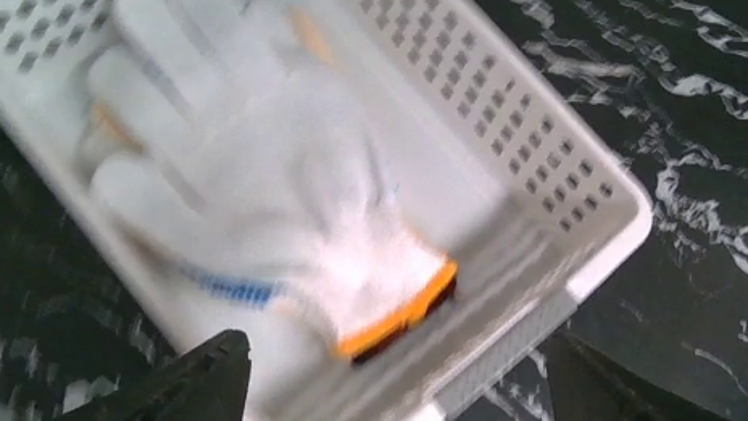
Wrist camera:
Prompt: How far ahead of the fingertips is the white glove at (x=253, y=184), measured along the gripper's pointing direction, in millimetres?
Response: About 163 millimetres.

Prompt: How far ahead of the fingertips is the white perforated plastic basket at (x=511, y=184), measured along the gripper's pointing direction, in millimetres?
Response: About 192 millimetres.

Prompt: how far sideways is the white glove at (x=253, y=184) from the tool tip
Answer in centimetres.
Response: Just about 7.7 centimetres left.

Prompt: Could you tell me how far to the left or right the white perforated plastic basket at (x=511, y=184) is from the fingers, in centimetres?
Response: 6.4 centimetres right.

